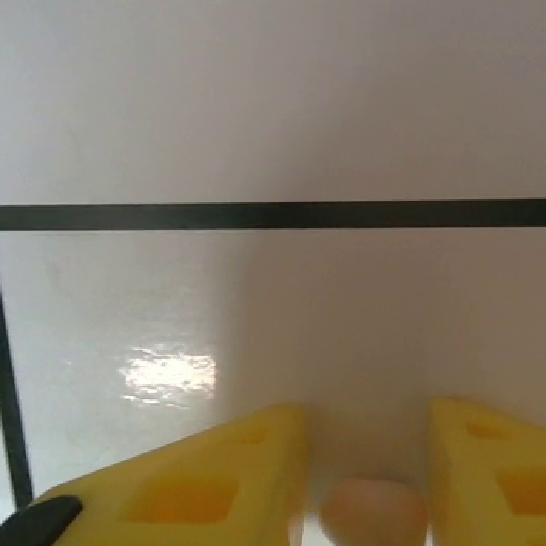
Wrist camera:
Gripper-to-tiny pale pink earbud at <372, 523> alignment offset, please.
1 millimeter right; 12 millimeters down.

